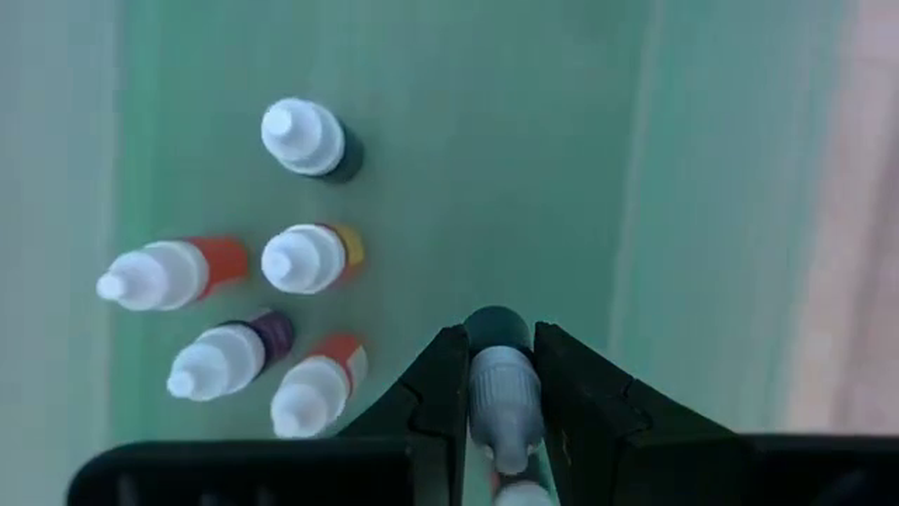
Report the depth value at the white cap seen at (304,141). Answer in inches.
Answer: 4.2 inches
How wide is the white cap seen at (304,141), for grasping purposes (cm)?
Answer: 2.1 centimetres
